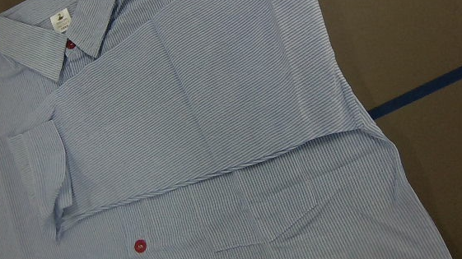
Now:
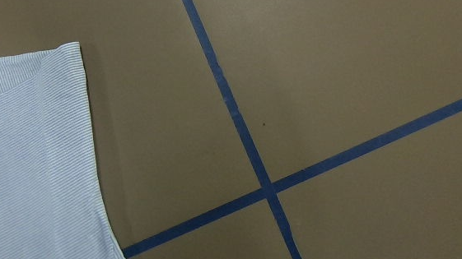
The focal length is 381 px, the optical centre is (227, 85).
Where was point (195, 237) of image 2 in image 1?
[445, 94]
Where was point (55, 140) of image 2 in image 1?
[282, 11]
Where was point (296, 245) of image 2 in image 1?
out of view
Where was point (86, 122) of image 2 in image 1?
out of view
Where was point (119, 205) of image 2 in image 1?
[354, 70]
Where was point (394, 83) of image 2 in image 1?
out of view
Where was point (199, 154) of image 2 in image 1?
[440, 12]
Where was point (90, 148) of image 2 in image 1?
[320, 15]
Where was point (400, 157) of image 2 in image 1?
out of view
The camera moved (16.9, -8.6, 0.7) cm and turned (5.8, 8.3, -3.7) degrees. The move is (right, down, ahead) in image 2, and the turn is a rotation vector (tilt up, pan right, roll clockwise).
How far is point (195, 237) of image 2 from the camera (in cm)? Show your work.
Match in image 1: (445, 94)
Lens distortion: small
Corrected for the turn = (445, 94) rotated by (-5.8, -8.3, 3.7) degrees = (376, 142)
Parallax in x = 376 - 195 = 181 px
Pixels from centre = 376 - 227 = 149 px
Depth = (focal length × move right - pixels from centre × move ahead) / parallax = (381 × 16.9 - 149 × 0.7) / 181 = (6438.9 - 104.3) / 181 = 6334.6 / 181 = 35.0 cm
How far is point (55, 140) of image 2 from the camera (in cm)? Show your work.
Match in image 1: (282, 11)
Lens distortion: small
Corrected for the turn = (282, 11) rotated by (-5.8, -8.3, 3.7) degrees = (229, 53)
Parallax in x = 229 - 55 = 174 px
Pixels from centre = 229 - 227 = 2 px
Depth = (focal length × move right - pixels from centre × move ahead) / parallax = (381 × 16.9 - 2 × 0.7) / 174 = (6438.9 - 1.4) / 174 = 6437.5 / 174 = 37.0 cm
